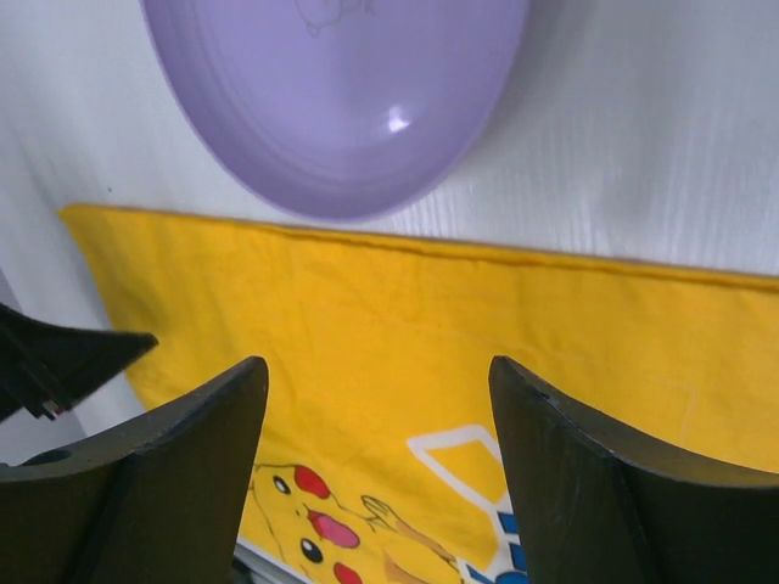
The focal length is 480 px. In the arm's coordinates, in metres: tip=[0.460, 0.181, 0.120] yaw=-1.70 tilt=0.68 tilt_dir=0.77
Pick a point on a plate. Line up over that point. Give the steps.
Plate: at (338, 106)
Going straight down, the gripper lands at: (487, 264)
Error right in the image ~ -0.081 m
Error up in the image ~ 0.063 m
Image right, in the arm's axes = (cos(yaw), sin(yaw)) = (cos(-1.70), sin(-1.70)) = (-0.129, -0.992)
Image up, in the arm's axes = (-sin(yaw), cos(yaw)) = (0.992, -0.129)
Move = error right * image right + error up * image up = -0.081 * (-0.129, -0.992) + 0.063 * (0.992, -0.129) = (0.073, 0.072) m
Target = tip + move = (0.460, 0.181) + (0.073, 0.072) = (0.533, 0.253) m
Distance to move = sqrt(0.073**2 + 0.072**2) = 0.103 m
Already lined up (within 0.02 m)? 0.103 >= 0.02, so no
